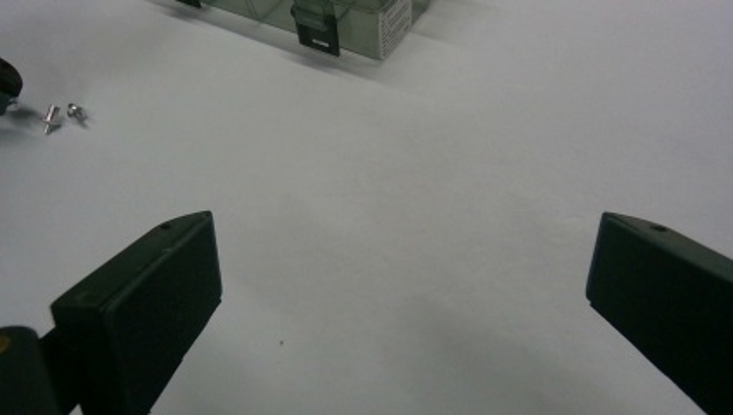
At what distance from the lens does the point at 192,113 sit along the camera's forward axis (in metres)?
0.215

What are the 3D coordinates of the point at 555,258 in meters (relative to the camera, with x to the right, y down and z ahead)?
(0.079, 0.021, 0.154)

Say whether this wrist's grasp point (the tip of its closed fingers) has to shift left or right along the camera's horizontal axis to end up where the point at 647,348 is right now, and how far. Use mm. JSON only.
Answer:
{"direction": "right", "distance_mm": 48}

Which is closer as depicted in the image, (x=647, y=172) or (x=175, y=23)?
(x=647, y=172)

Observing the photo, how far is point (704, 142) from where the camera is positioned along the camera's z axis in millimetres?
174

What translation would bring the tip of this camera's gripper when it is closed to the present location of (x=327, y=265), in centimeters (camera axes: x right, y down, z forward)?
(-2.5, 1.6, 5.0)

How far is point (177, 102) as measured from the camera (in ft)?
0.721

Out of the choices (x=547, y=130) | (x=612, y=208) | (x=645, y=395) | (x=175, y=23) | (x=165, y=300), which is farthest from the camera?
(x=175, y=23)

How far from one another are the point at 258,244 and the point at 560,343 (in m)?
0.130

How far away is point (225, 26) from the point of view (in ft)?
0.822

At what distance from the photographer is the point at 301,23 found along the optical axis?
0.209 meters

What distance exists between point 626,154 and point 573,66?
0.201ft

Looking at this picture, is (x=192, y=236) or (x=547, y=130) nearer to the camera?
(x=192, y=236)

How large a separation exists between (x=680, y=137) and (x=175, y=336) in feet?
0.727

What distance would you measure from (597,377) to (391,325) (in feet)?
0.246

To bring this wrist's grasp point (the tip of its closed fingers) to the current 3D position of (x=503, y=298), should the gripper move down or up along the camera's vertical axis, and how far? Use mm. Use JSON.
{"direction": "down", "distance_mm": 27}

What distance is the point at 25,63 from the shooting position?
9.92 inches

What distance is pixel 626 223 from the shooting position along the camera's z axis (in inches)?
3.13

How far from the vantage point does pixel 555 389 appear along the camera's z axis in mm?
131

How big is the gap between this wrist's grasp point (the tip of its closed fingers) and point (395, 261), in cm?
5.0

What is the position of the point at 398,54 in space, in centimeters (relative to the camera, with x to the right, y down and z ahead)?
(2.0, -9.1, 22.1)

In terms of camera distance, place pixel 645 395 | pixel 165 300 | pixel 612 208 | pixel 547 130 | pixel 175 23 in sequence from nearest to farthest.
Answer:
1. pixel 165 300
2. pixel 645 395
3. pixel 612 208
4. pixel 547 130
5. pixel 175 23

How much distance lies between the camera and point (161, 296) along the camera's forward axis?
0.067 m

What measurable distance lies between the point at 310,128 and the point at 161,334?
0.148 m

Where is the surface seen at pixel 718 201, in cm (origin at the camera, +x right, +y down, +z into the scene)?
(15.1, -0.3, 16.0)

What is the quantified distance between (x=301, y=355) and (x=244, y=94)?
15.0 centimetres
